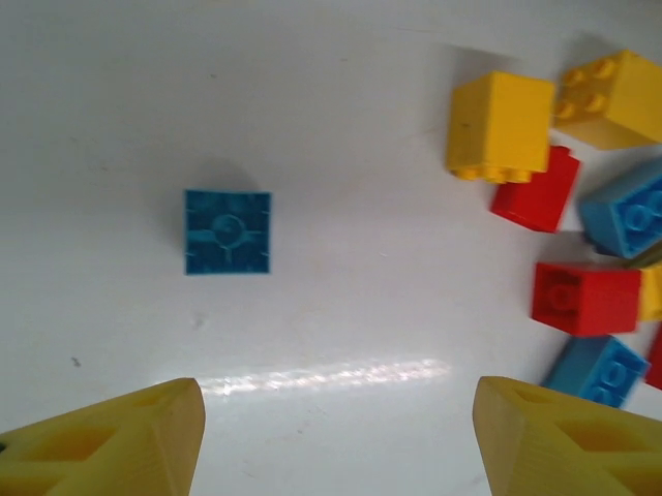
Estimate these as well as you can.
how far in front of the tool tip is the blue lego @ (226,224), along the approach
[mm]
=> 72 millimetres from the fingertips.
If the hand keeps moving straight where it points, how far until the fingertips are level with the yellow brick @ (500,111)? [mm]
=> Close to 106 millimetres.
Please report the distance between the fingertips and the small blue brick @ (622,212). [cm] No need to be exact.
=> The fingertips are 19 centimetres from the small blue brick @ (622,212).
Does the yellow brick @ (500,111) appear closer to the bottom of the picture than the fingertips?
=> No.
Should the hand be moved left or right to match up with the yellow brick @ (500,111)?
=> Hmm, right.
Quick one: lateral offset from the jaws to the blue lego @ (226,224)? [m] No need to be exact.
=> Maybe 0.04 metres to the left.
